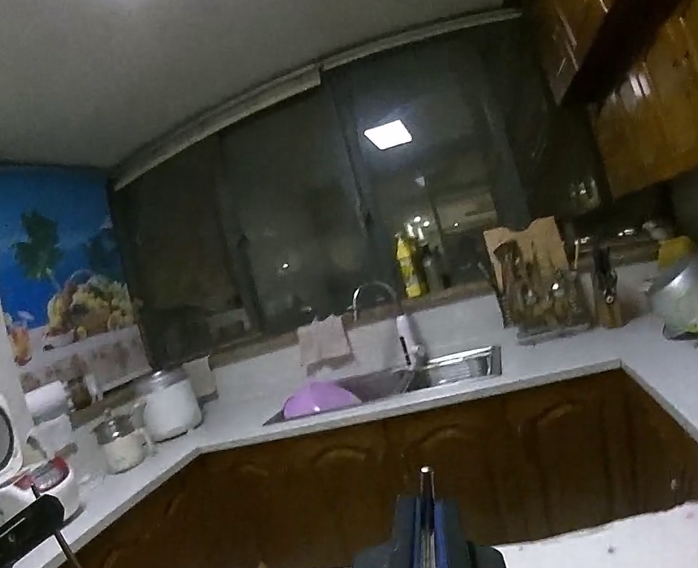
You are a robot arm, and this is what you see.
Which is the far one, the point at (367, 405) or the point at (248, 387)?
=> The point at (248, 387) is deeper.
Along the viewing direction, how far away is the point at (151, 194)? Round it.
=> That's 2.4 m.
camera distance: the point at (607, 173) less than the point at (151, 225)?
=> yes
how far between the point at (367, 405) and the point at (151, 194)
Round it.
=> Close to 1.8 m.
